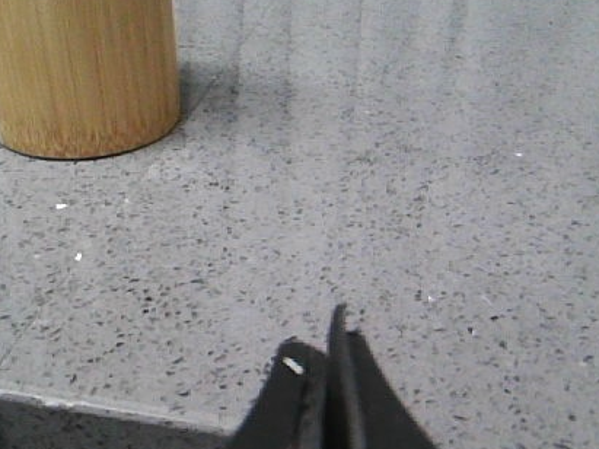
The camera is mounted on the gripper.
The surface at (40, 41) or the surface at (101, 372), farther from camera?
surface at (40, 41)
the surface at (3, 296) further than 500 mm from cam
no
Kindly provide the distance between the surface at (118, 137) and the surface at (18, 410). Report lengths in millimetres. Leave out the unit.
131
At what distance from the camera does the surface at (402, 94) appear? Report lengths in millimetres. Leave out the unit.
357
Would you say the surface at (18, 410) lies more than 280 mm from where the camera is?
no
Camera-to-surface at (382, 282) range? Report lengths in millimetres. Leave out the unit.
232
